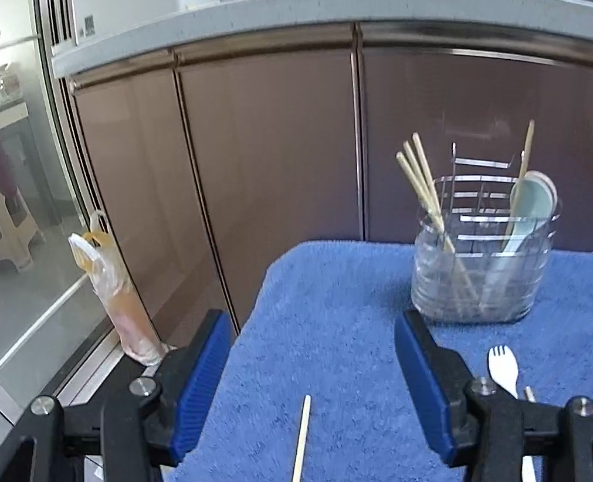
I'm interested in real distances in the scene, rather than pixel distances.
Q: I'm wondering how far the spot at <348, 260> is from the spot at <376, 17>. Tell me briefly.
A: Best guess: 30.5 cm.
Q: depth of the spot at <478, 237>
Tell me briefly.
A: It's 31.7 cm away.
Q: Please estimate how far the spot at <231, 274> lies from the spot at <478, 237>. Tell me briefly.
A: About 43.9 cm, straight-line.
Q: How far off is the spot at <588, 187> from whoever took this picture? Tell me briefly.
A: Depth: 35.4 cm.
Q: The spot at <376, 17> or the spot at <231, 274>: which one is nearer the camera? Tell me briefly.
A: The spot at <376, 17> is the nearer one.
